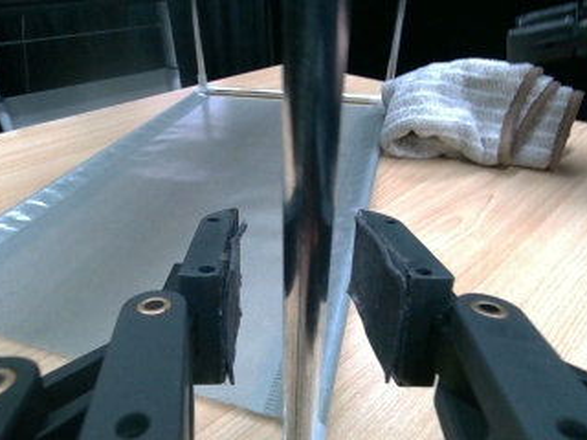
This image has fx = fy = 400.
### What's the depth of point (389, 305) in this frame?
8.2cm

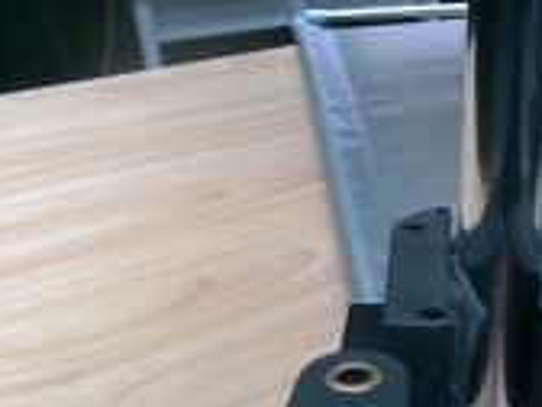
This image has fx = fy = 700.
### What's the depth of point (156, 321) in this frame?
26.4cm

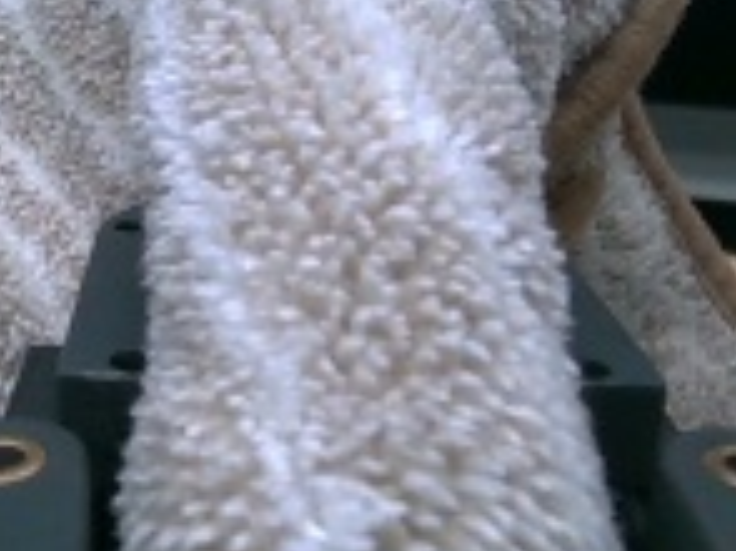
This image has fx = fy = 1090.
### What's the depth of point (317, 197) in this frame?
7.9cm

